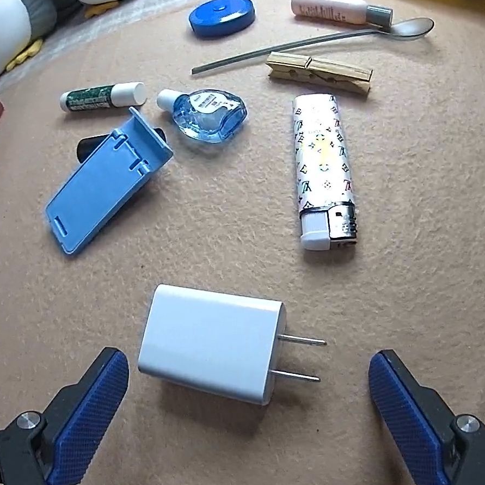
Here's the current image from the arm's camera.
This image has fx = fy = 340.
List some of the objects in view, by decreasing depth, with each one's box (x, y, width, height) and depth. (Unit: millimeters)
green lip balm tube: [59, 82, 88, 30]; 178 mm
metal spoon: [191, 17, 244, 58]; 160 mm
wooden clothespin: [266, 52, 107, 44]; 156 mm
small blue bottle: [157, 89, 90, 55]; 151 mm
patterned lighter: [293, 94, 64, 156]; 129 mm
white power adapter: [138, 284, 188, 121]; 106 mm

